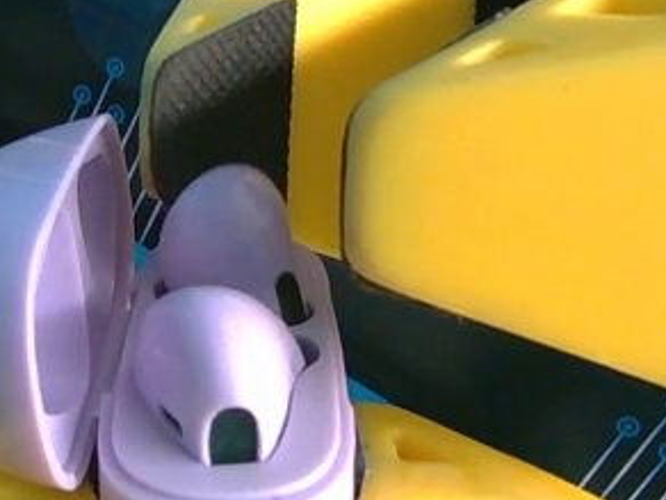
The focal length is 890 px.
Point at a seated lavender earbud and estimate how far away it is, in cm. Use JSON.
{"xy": [215, 361], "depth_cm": 6.6}
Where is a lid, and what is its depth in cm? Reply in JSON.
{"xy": [14, 261], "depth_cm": 6.5}
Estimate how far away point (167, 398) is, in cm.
6.7
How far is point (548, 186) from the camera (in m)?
0.068
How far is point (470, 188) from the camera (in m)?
0.069
